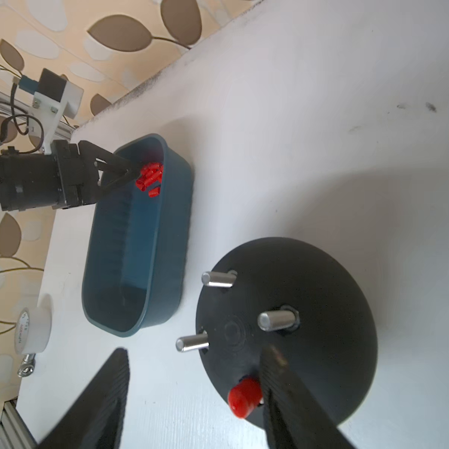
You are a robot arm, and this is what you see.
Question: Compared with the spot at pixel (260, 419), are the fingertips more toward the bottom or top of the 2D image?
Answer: top

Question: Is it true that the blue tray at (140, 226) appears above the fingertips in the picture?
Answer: yes

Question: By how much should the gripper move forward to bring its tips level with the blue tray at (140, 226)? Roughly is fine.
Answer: 0.31 m

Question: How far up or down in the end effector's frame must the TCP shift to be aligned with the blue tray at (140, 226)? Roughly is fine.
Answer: down: 0.11 m

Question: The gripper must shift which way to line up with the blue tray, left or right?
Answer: left

